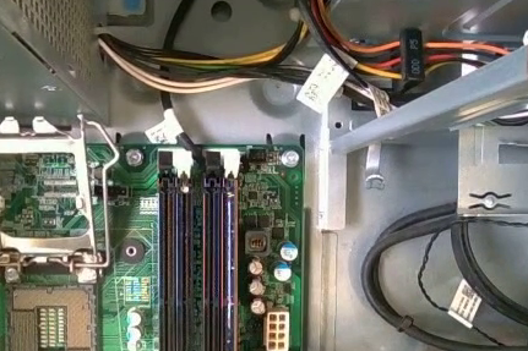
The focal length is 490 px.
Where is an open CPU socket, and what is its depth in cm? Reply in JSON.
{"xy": [50, 311], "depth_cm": 22.6}
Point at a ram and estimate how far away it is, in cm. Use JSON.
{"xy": [227, 262], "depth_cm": 21.6}
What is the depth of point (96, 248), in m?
0.215
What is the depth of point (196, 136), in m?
0.233
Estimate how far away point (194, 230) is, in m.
0.223
